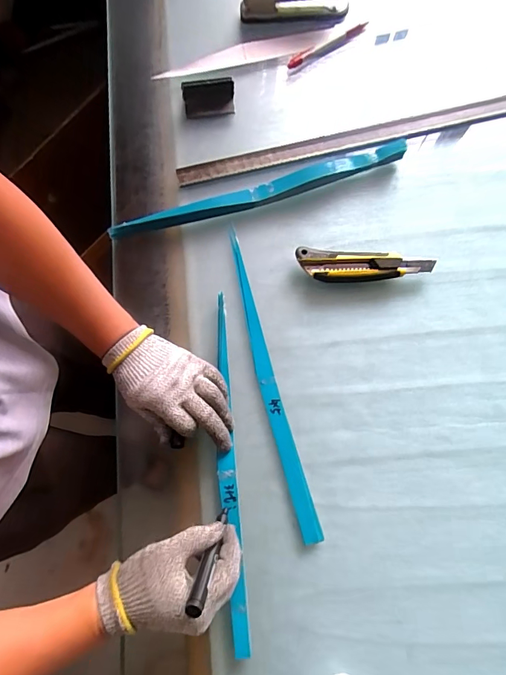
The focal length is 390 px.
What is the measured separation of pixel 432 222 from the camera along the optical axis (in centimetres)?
52.4

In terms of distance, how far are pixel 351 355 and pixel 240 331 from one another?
0.138 metres

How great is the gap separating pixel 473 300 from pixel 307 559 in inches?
14.47

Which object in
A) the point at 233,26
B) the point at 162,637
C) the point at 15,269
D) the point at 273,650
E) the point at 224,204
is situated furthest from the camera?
the point at 162,637

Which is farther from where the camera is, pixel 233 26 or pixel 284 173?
pixel 233 26

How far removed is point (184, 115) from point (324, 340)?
0.358 m

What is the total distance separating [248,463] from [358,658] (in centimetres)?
23.2

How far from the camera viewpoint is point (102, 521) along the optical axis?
3.635 feet

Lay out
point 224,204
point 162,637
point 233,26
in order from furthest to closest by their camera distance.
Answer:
1. point 162,637
2. point 233,26
3. point 224,204

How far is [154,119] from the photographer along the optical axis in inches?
21.34

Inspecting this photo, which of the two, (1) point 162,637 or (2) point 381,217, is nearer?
(2) point 381,217

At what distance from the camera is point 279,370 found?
47.5 cm

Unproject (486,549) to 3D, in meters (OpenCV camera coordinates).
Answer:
(0.256, 0.236, 0.429)

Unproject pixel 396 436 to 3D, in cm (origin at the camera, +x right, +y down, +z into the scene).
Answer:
(16.5, 11.8, 45.7)

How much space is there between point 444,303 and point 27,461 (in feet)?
1.670

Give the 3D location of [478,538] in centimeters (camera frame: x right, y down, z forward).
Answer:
(24.8, 22.5, 43.2)

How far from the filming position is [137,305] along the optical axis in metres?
0.483

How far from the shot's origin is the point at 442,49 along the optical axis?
0.762 m

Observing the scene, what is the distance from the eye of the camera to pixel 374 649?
0.400 metres

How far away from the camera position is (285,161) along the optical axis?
0.523 metres

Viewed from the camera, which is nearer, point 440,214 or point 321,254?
point 321,254

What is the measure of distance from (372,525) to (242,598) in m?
0.163

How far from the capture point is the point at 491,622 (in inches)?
16.11
